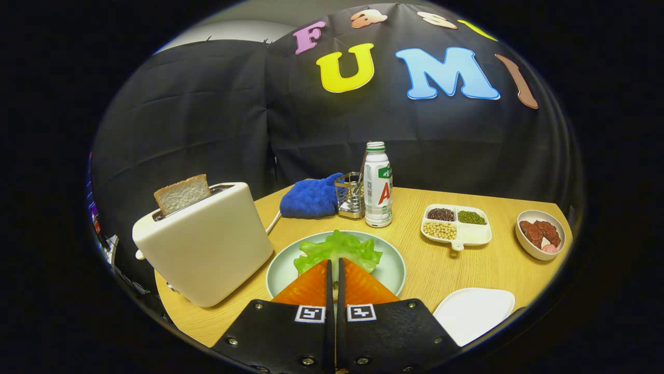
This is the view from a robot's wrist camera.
nearer item, point column 266, row 161 vs the blue cloth near column 311, row 198 = blue cloth near column 311, row 198
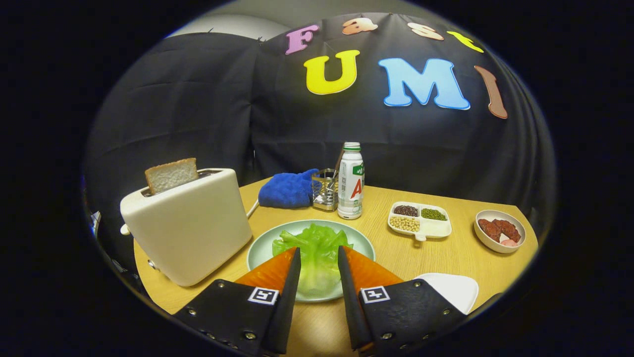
nearer item, the plate near column 260, row 250 vs point column 427, row 208 = plate near column 260, row 250
